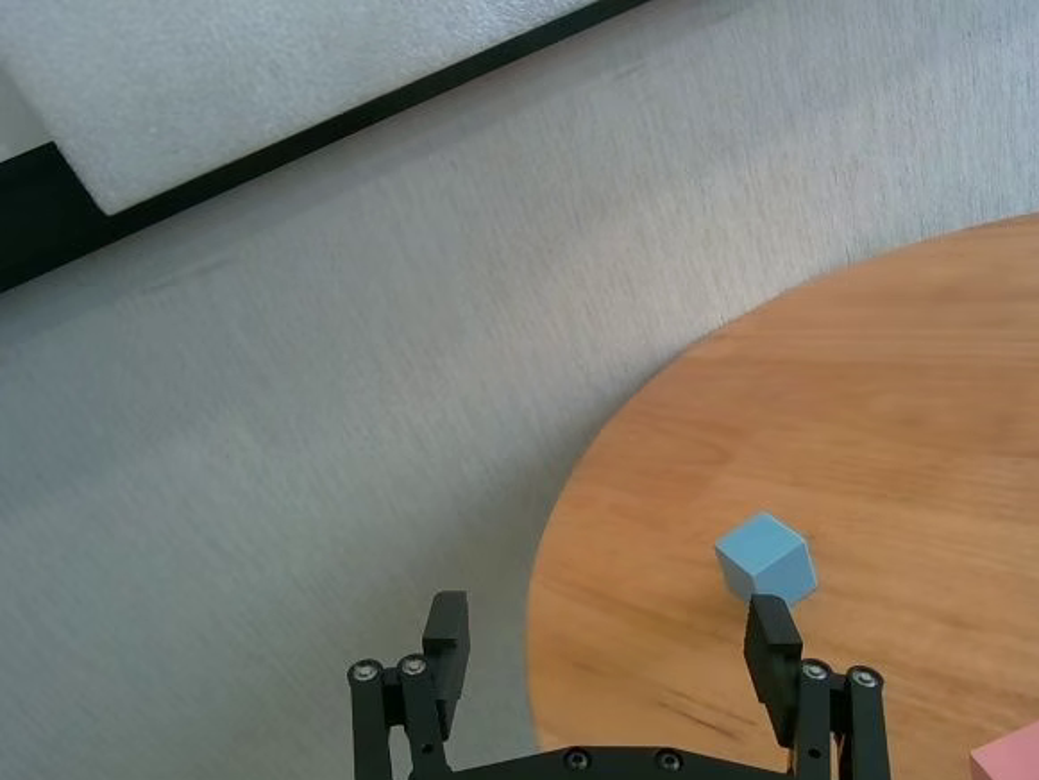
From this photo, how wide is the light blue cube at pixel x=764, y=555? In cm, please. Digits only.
4.1

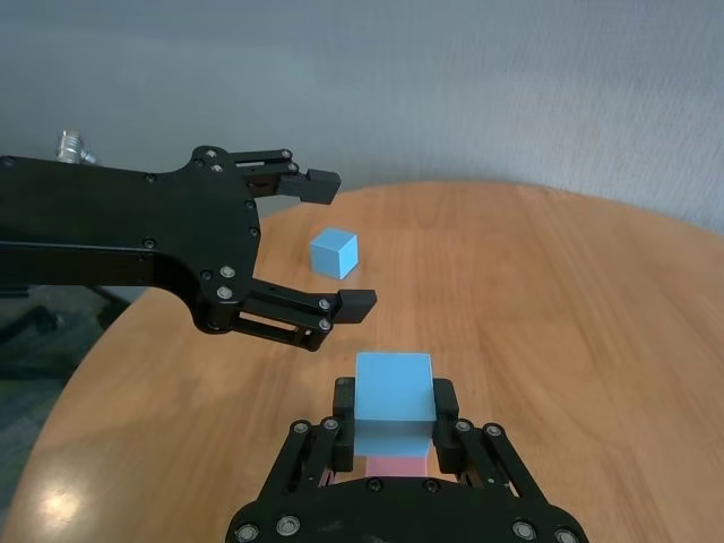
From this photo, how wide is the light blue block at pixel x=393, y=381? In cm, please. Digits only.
2.9

